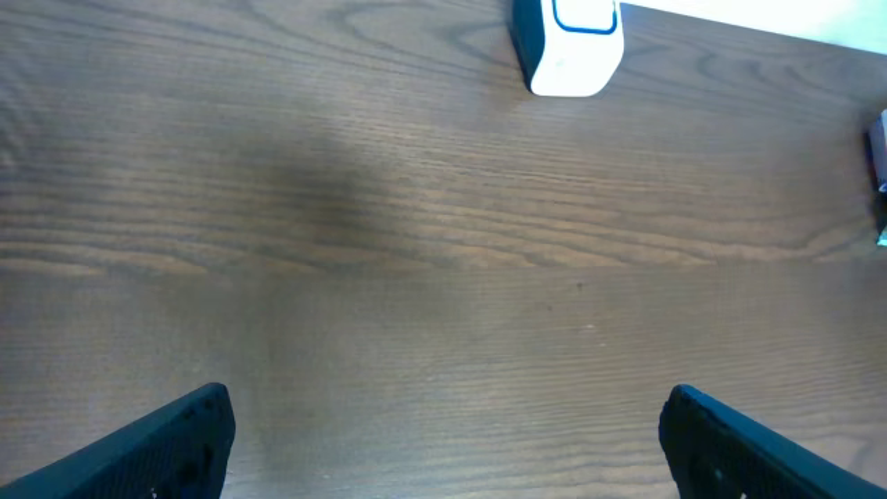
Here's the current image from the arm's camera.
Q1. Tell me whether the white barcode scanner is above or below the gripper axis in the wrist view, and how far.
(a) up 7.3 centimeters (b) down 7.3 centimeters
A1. (a)

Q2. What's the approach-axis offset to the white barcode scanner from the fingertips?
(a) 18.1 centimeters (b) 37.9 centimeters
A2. (b)

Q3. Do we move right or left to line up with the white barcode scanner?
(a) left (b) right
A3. (b)

